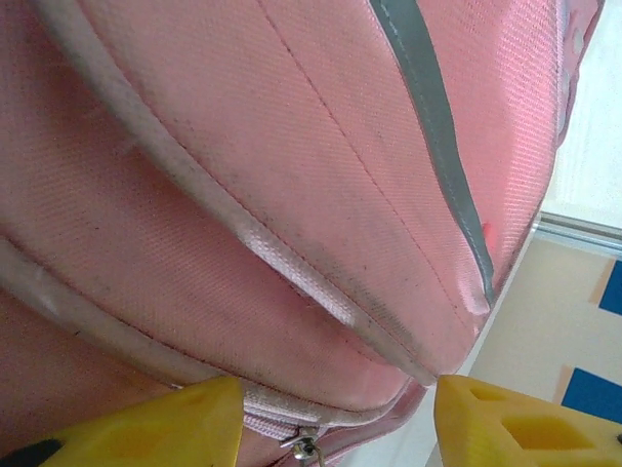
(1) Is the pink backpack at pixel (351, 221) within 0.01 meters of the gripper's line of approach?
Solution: No
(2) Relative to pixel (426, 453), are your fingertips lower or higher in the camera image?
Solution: Higher
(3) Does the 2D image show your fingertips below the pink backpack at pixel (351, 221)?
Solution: Yes
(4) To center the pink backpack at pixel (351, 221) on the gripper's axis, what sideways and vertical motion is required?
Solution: 0.2 inches to the right; 1.3 inches up
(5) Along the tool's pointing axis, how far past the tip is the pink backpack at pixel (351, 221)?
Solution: 1.1 inches
